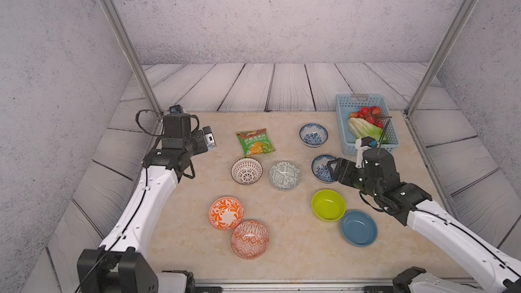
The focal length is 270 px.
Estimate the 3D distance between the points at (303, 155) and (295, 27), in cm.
49.0
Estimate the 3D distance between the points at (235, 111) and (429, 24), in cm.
85.2
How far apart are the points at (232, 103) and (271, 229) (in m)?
0.603
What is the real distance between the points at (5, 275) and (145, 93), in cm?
75.8
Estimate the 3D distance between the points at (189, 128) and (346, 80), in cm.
75.3
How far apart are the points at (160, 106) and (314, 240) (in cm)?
90.0
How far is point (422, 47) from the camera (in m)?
1.029
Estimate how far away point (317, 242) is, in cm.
85.7
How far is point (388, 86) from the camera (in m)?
1.168
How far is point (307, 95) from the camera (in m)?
1.208
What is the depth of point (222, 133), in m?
1.159
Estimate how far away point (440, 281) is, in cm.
58.9
